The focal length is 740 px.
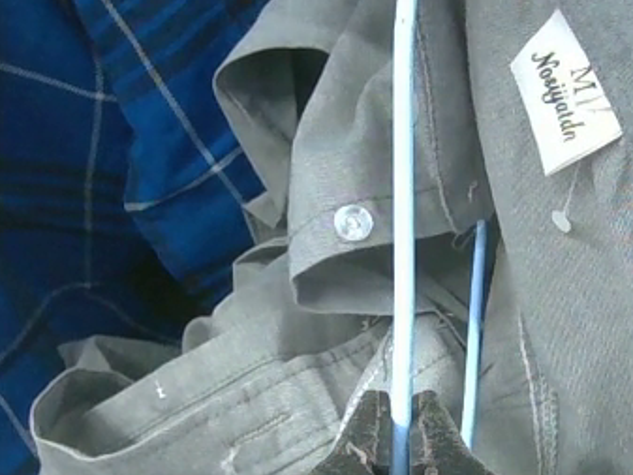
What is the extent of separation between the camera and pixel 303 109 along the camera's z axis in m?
0.269

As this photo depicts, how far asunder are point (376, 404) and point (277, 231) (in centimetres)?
20.7

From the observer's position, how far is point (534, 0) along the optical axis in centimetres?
17.7

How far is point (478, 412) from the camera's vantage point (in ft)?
0.722

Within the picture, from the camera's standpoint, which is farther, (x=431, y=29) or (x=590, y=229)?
(x=431, y=29)

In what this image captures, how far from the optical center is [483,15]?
19.4 cm

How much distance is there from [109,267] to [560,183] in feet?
0.961

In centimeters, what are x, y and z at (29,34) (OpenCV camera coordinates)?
(-12.2, -8.6, 34.4)

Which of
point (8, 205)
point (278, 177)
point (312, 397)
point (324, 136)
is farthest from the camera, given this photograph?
point (8, 205)

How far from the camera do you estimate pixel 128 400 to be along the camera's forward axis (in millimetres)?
271

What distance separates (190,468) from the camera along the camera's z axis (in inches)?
9.32

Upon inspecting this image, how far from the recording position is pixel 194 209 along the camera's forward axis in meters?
0.351

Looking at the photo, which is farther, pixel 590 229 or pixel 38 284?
pixel 38 284

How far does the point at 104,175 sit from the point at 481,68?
243 mm

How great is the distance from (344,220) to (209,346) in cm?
7.2

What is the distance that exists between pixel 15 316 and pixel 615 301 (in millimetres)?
280

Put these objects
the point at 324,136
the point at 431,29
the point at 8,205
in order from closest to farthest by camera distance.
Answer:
1. the point at 431,29
2. the point at 324,136
3. the point at 8,205

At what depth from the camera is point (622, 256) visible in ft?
0.555

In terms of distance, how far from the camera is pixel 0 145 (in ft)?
1.207

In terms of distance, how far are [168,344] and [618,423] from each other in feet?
0.919

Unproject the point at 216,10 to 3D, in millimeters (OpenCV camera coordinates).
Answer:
(-41, -95, 331)

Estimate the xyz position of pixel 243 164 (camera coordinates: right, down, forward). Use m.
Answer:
(-0.032, -0.032, 0.347)

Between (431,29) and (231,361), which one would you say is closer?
(431,29)
